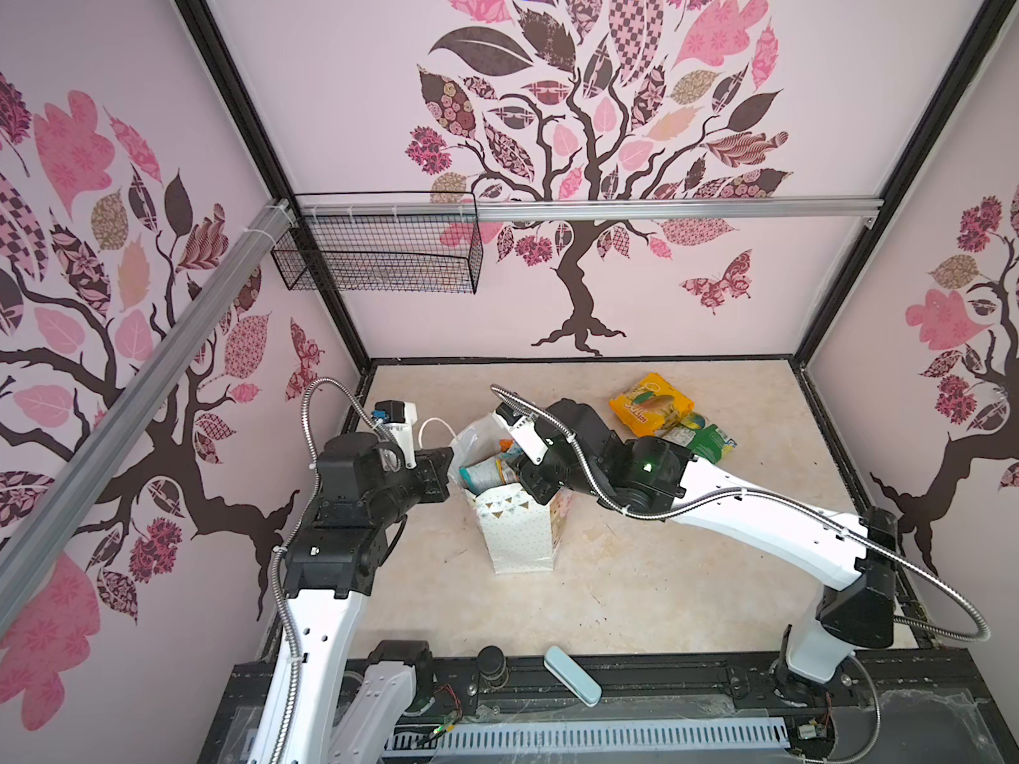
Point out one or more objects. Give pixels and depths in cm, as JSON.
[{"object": "black base rail", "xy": [443, 696], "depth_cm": 73.5}, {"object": "black knob on base", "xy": [491, 660], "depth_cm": 68.7}, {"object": "black wire basket", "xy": [431, 241], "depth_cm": 96.4}]
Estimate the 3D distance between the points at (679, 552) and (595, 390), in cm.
45.0
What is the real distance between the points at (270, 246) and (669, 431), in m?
0.871
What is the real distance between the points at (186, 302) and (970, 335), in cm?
123.8
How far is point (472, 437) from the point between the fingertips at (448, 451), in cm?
9.3
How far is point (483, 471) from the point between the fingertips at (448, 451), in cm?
9.9
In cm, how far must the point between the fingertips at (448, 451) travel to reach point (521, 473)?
17.3
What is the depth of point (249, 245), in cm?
78.4
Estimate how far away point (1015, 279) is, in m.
0.693
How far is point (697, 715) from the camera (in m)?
0.731
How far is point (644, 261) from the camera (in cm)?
106.9
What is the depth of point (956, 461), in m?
0.802
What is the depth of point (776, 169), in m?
0.911
